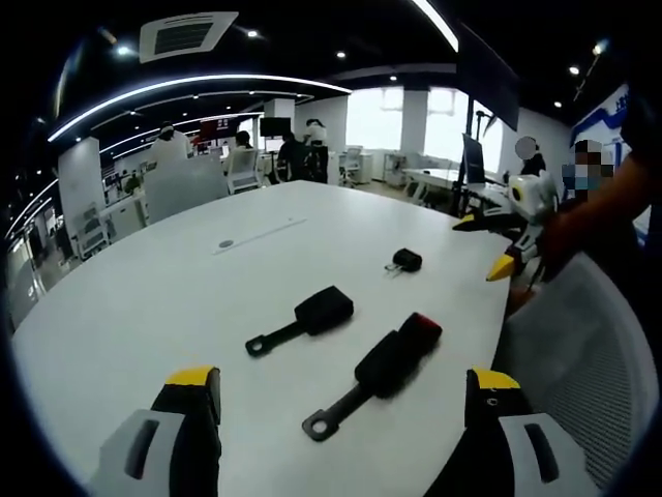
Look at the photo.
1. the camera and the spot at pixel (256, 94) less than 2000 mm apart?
no
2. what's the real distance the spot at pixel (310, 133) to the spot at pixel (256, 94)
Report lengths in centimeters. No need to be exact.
341 cm
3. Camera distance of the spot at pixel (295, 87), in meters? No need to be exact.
4.34 m
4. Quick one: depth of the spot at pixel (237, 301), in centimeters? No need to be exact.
34 cm
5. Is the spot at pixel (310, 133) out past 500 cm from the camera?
no
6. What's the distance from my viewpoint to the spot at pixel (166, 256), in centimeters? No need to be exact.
46 cm
